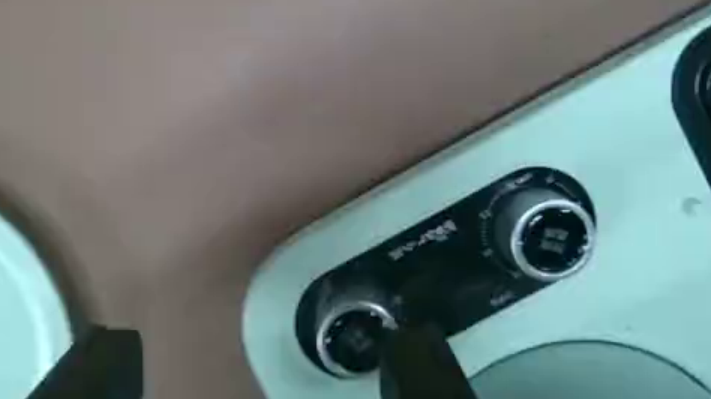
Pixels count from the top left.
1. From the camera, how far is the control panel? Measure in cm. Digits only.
22.8
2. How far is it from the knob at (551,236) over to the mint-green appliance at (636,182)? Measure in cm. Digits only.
4.7
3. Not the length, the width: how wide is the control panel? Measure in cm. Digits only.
4.8
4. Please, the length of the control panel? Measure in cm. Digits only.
12.7
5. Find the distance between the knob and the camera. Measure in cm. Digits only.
20.9
